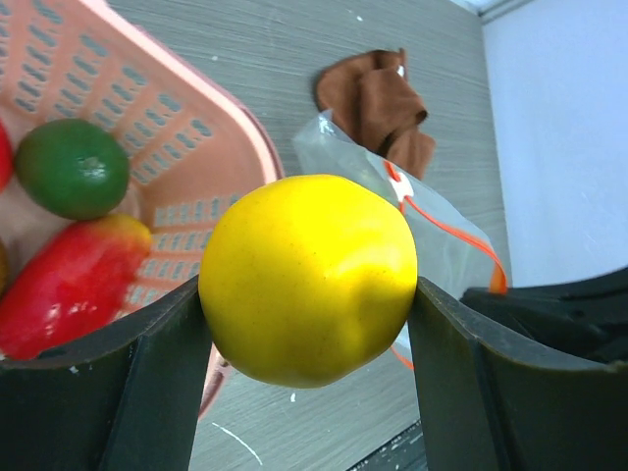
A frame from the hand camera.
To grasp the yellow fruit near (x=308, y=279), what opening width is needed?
roughly 2.7 in
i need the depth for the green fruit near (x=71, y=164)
roughly 9.1 in
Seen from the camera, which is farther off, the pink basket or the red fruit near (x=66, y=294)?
the red fruit
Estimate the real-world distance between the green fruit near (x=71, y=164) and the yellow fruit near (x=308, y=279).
roughly 7.8 in
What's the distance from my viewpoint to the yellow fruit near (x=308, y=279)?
roughly 4.3 in
